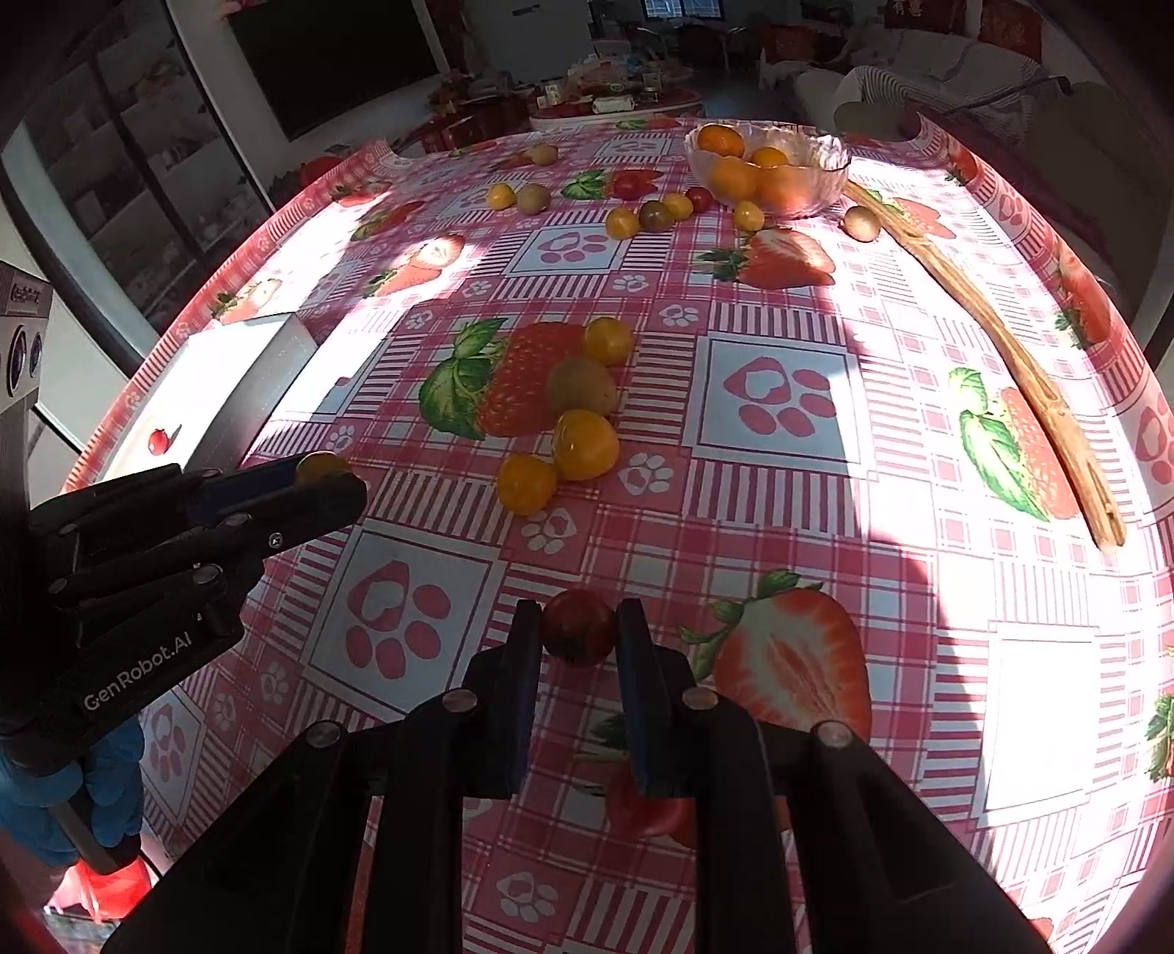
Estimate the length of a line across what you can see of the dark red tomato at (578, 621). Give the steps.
Real size ≈ 2.2 cm
Edge pixels: (576, 666), (581, 588)
Size in the image = sqrt((581 - 576)^2 + (666 - 588)^2) = 78 px
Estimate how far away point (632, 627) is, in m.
0.102
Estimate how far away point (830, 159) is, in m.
0.226
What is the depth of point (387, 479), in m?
0.187
